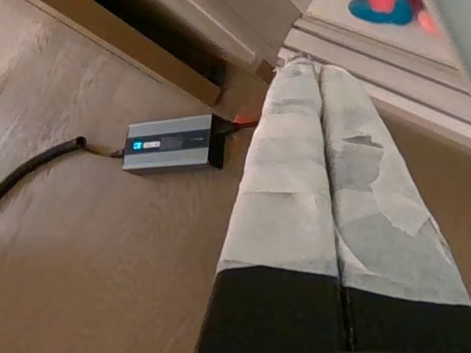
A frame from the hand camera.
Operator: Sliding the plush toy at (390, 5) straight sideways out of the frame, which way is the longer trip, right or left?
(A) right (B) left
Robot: (B) left
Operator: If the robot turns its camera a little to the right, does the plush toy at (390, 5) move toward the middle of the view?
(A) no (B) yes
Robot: (B) yes
